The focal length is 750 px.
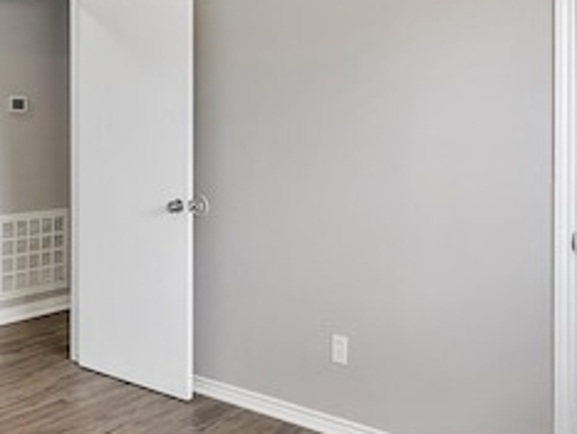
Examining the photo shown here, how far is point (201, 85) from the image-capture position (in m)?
3.60

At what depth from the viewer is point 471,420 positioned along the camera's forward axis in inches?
116

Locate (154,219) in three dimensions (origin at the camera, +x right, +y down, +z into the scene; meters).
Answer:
(-0.66, 0.00, 3.66)

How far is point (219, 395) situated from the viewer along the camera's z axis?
3708 millimetres

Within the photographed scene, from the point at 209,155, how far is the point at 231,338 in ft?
2.91

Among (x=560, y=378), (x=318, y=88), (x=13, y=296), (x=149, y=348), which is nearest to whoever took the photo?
(x=560, y=378)

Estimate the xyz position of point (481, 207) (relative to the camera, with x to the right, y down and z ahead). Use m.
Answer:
(0.71, -0.05, 2.80)

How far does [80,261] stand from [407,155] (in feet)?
6.51

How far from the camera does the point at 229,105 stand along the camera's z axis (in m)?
3.51

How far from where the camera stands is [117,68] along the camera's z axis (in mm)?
3726

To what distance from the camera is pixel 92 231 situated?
13.0 ft

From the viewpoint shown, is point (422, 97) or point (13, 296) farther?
point (13, 296)

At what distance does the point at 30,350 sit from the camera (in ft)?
14.3

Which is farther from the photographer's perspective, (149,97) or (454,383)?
(149,97)

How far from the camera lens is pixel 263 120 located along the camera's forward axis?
339 cm

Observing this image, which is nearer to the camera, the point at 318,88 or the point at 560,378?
the point at 560,378

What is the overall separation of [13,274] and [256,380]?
217cm

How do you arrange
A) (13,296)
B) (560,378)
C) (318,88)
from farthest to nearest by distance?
(13,296) → (318,88) → (560,378)

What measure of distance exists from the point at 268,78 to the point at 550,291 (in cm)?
149

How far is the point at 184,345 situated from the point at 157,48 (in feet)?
4.72

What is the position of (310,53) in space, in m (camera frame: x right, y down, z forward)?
(0.09, -0.72, 3.19)

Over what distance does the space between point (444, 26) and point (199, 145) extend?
4.54ft

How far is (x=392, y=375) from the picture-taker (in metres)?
3.13
